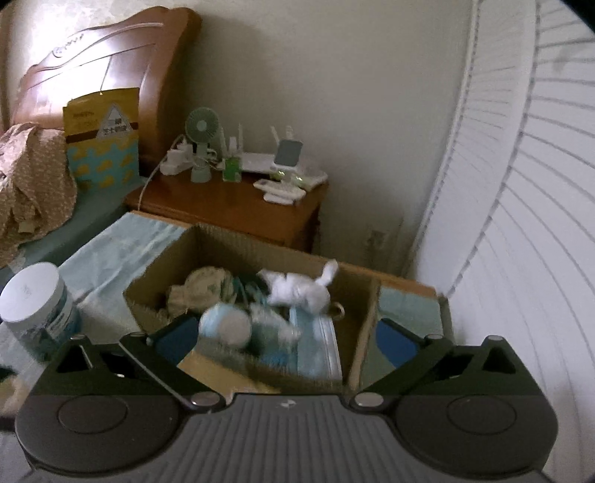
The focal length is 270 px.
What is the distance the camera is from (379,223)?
90.7cm

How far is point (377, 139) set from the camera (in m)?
0.757

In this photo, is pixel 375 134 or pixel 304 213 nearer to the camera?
pixel 304 213

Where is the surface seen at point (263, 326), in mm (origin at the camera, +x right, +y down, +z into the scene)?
(-23, 66, 251)

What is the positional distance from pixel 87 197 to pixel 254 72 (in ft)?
2.133

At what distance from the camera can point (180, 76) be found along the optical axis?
71.9 centimetres

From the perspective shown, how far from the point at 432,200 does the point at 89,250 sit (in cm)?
85.7

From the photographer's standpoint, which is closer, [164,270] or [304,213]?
[164,270]

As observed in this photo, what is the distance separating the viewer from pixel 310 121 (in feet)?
2.598

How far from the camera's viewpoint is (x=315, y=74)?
0.705 m

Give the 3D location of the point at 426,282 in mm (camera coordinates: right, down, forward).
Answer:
(346, 68, 630)

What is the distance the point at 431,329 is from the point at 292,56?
0.818 m

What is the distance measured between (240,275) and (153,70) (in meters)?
0.786

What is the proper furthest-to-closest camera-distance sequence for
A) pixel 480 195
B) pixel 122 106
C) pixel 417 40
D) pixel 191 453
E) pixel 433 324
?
pixel 122 106, pixel 417 40, pixel 480 195, pixel 433 324, pixel 191 453

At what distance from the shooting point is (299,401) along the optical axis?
0.174 feet

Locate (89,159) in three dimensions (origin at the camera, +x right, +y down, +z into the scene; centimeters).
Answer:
(-59.3, -28.8, 63.9)

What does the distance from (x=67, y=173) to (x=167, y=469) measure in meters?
0.902

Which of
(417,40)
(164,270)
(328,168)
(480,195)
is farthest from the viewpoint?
(328,168)

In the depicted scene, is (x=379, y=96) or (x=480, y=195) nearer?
(x=480, y=195)

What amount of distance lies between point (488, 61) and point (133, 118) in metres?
0.957

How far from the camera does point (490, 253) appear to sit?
281mm

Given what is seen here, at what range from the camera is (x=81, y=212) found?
1.982ft

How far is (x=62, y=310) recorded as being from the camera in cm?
22.3
